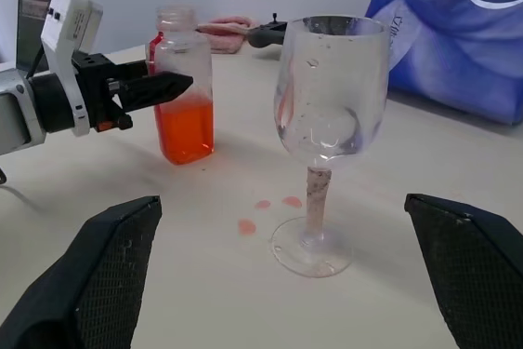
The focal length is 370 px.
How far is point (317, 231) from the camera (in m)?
0.312
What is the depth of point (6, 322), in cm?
5.7
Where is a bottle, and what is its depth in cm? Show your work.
Position in the image: (180, 49)
Edge pixels: (175, 5), (187, 163)
Span in the image = √((187 - 175)² + (163 - 5)²) = 158 px
Real span ≈ 16.6 cm
Distance from the camera = focal length × real span / span in the image = 370 × 16.6 / 158 = 38.9 cm
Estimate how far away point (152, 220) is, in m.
0.095
